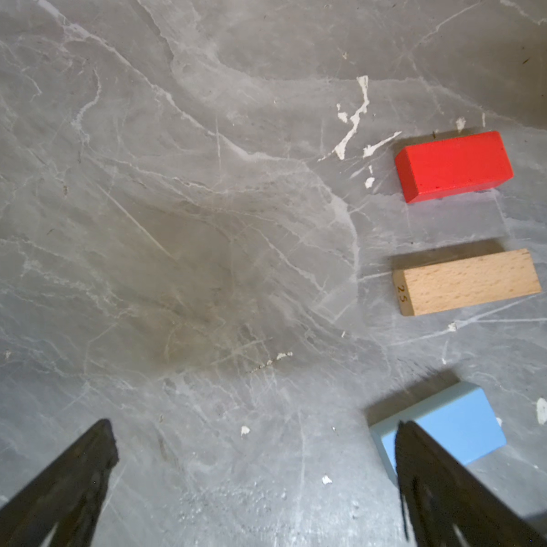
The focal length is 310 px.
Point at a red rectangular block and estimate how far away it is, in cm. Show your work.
Pixel: (462, 164)
Opposite edges: (448, 139), (458, 193)
Size in pixels = √((458 − 448)² + (193 − 139)²) = 55 px
True size ≈ 3.1 cm
Distance = focal length × true size / size in pixels = 310 × 3.1 / 55 = 17.5 cm
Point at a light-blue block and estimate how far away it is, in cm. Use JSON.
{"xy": [456, 415], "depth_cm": 15.5}
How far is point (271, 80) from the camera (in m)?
0.20
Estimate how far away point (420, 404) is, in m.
0.17
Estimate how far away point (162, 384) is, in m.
0.17
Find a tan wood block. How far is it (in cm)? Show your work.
Pixel: (468, 281)
Opposite edges: (397, 294), (535, 271)
Size in pixels = √((535 − 397)² + (294 − 271)²) = 140 px
True size ≈ 7.6 cm
Distance = focal length × true size / size in pixels = 310 × 7.6 / 140 = 16.8 cm
